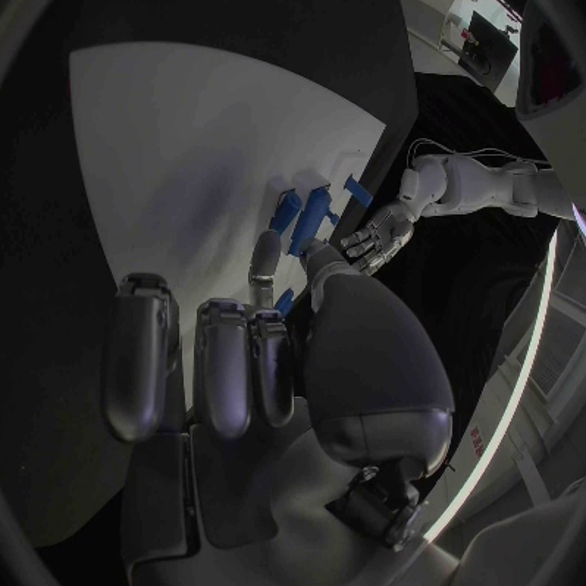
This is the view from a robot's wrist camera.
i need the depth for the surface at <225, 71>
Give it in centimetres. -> 6.2 centimetres
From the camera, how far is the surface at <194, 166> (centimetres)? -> 8.2 centimetres
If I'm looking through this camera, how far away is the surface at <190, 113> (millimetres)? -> 63 millimetres
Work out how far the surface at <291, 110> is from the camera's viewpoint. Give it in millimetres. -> 109 millimetres
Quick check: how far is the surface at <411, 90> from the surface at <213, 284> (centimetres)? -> 48.9 centimetres
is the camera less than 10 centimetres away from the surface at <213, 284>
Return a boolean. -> False
